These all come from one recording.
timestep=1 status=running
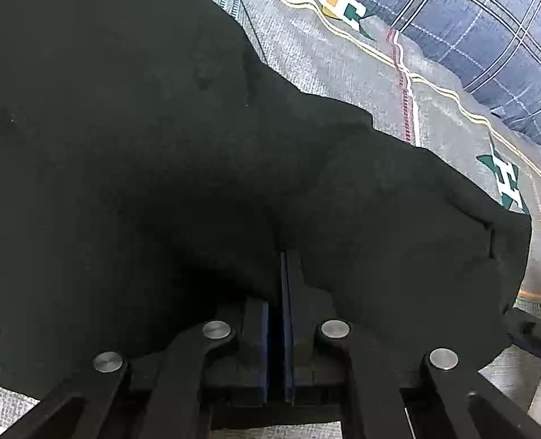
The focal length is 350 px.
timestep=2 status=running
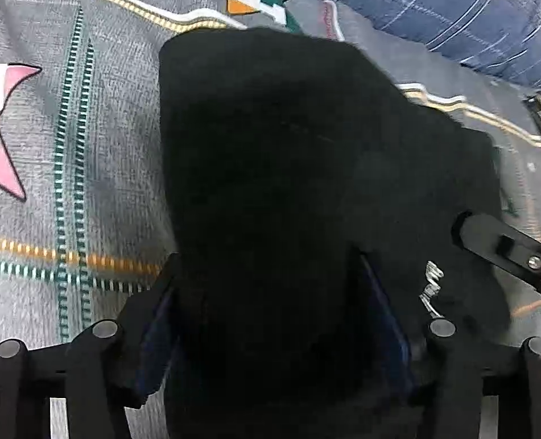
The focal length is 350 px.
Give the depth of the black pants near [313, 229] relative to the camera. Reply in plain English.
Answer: The black pants near [313, 229] sits about 12.1cm away.
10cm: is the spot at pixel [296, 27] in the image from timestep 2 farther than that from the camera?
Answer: Yes
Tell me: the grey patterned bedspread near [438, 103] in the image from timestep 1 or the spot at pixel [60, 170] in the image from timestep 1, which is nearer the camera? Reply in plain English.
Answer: Looks like the spot at pixel [60, 170] in the image from timestep 1.
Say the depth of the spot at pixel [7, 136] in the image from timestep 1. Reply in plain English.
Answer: It's 9.5cm away.
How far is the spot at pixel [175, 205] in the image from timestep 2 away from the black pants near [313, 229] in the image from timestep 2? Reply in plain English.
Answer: Close to 4.7cm.
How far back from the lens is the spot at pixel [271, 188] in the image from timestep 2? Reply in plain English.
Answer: About 11.9cm.
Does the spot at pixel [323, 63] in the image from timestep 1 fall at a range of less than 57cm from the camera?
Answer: Yes
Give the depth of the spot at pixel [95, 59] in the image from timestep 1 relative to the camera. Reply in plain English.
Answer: The spot at pixel [95, 59] in the image from timestep 1 sits about 10.2cm away.
